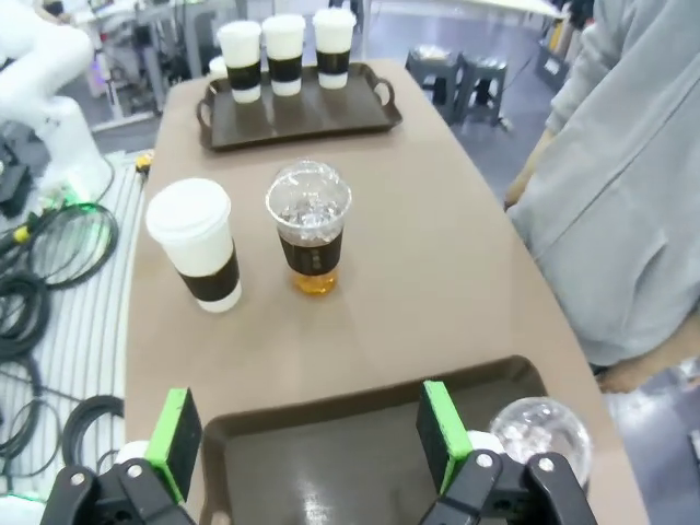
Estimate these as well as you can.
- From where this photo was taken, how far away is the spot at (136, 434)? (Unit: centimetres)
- 38.8 cm
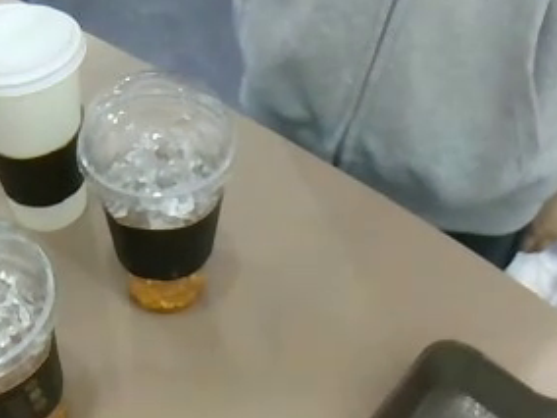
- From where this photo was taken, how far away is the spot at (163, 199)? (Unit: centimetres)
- 38.8 cm
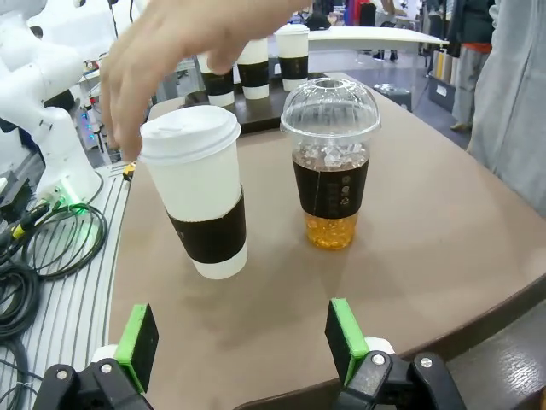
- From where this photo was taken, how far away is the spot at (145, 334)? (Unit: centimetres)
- 10.5 cm
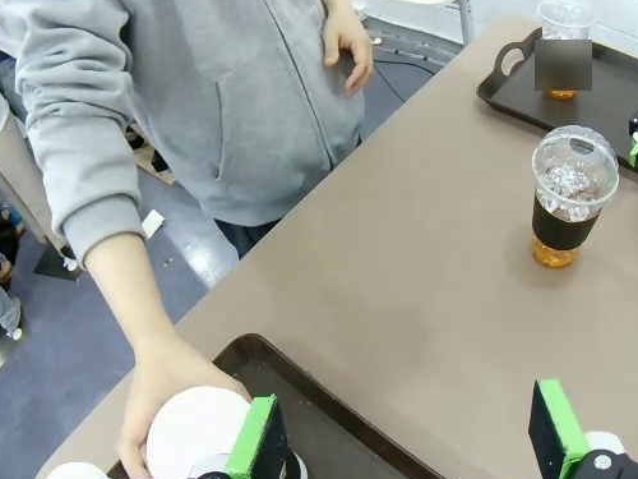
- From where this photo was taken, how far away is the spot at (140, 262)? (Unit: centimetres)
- 41.8 cm
